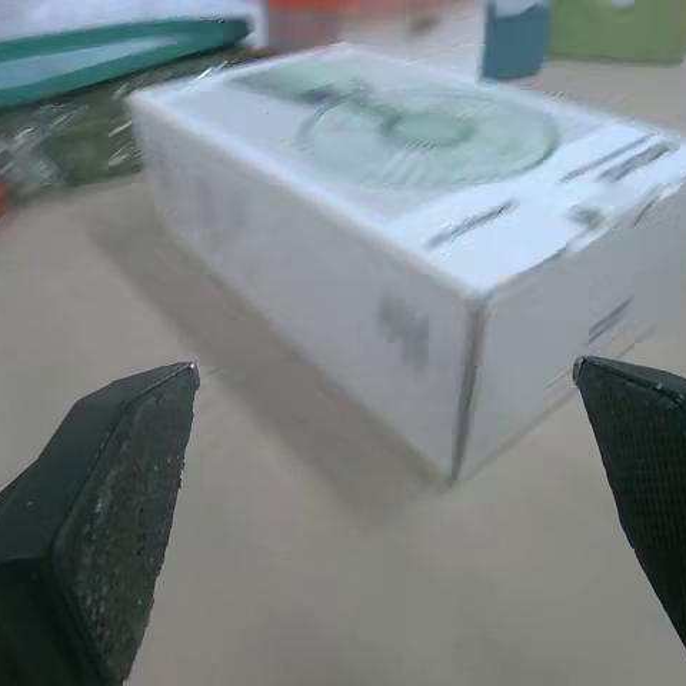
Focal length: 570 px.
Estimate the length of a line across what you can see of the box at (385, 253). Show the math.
True span ≈ 27.8 cm
Edges: (153, 187), (650, 330)
Apparent span = √((650 - 153)² + (330 - 187)²) = 517 px
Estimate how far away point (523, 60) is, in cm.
55.7
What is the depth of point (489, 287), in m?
0.151
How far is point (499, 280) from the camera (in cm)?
15.4
